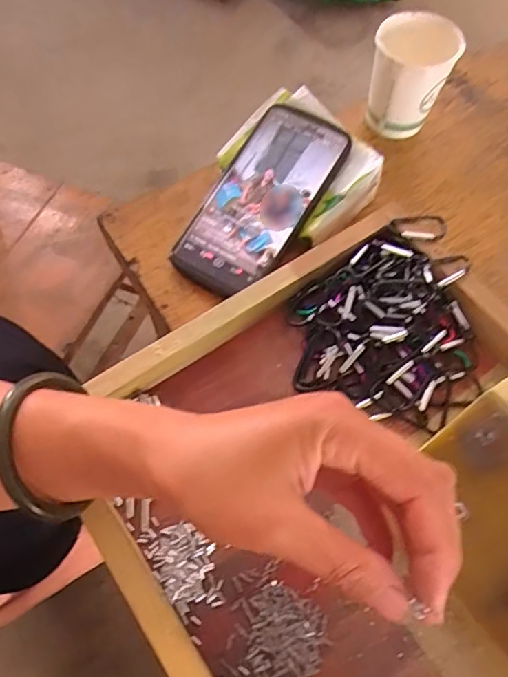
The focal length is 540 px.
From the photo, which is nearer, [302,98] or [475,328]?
[475,328]

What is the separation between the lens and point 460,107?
0.533m

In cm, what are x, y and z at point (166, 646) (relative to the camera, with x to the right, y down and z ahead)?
(-4.3, 15.3, 26.6)

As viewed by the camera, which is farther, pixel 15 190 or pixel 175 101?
pixel 175 101

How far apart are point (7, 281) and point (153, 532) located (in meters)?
0.451

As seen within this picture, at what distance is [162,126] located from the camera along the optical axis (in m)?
1.368

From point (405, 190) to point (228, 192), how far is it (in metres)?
0.162

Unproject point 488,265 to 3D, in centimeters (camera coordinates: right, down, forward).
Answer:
(19.1, -6.0, 43.7)

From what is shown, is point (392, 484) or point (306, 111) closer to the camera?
point (392, 484)

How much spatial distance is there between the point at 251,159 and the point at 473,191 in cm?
20.4

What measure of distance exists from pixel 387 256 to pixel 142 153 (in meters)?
1.090

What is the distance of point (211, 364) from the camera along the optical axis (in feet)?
1.223

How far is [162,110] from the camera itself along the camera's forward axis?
53.65 inches

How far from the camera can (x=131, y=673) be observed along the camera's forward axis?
722mm

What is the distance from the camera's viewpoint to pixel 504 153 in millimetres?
504

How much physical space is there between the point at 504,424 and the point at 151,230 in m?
0.301

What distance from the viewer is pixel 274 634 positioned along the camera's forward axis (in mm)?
292

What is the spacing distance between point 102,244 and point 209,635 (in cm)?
49.7

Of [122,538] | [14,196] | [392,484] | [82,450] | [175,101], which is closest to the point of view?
[392,484]

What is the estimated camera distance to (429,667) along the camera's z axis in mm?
291

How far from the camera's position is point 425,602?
19.7 cm

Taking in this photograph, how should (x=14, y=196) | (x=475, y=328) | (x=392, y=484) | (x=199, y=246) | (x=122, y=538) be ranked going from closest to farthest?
1. (x=392, y=484)
2. (x=122, y=538)
3. (x=475, y=328)
4. (x=199, y=246)
5. (x=14, y=196)

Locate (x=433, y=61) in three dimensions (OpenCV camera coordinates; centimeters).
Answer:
(14.9, -23.0, 44.4)
